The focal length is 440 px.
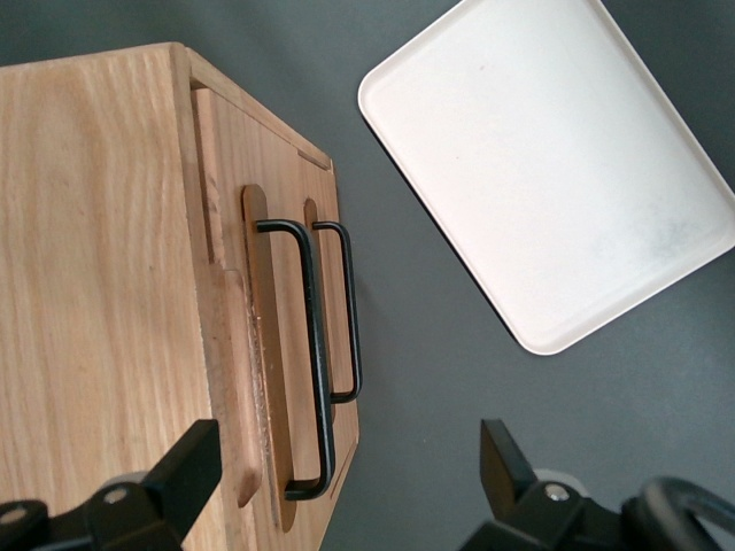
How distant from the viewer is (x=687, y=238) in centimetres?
47.2

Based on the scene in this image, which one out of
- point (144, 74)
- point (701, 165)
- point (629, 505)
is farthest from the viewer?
point (701, 165)

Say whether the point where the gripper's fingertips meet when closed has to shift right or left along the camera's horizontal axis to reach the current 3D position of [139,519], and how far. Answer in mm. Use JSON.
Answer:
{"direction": "left", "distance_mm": 38}

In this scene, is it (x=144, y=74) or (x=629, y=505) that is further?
(x=144, y=74)

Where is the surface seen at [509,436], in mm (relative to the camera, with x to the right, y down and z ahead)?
(39, 46, 126)

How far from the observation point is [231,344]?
23.0 cm

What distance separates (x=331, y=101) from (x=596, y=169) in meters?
0.305

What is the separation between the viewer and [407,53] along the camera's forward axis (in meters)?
0.492

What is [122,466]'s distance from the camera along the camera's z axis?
21.5 cm

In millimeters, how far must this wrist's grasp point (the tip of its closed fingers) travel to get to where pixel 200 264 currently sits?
105

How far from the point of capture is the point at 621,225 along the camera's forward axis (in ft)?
1.576

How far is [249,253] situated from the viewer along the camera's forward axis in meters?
0.245

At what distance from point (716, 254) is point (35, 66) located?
0.590 meters

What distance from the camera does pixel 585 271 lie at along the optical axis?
49.0 centimetres

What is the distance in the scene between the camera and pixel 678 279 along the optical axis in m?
0.476

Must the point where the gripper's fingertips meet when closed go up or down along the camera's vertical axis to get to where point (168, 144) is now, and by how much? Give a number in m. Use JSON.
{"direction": "up", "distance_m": 0.112}

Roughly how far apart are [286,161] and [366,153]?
19.7cm

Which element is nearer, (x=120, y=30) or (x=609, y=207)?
(x=609, y=207)

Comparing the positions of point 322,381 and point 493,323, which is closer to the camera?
point 322,381

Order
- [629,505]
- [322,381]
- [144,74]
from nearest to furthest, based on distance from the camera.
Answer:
[629,505] → [144,74] → [322,381]

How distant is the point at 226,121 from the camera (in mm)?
232

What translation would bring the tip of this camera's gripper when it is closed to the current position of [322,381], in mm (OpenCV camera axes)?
(-20, 8, 101)

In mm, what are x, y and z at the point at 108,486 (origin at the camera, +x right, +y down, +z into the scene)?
(-62, 49, 103)

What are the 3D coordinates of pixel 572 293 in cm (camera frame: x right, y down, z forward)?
(22.3, 2.0, 49.5)

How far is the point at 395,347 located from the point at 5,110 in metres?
0.413

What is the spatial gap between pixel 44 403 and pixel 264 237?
140 mm

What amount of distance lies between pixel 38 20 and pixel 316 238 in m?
0.483
